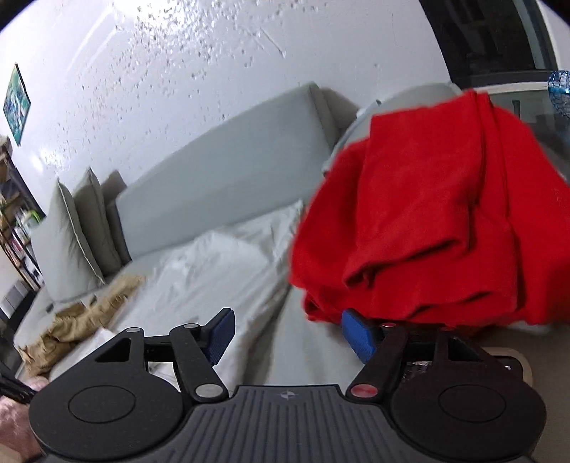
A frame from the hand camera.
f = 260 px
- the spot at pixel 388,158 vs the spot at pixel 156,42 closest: the spot at pixel 388,158
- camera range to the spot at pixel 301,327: 10.5 in
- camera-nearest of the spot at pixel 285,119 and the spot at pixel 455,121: the spot at pixel 455,121
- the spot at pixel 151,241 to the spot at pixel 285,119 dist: 25.3 in
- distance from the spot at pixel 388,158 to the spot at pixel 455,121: 3.0 in
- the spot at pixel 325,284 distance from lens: 7.8 in
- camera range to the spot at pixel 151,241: 34.9 in
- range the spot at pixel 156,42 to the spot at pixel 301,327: 37.1 in
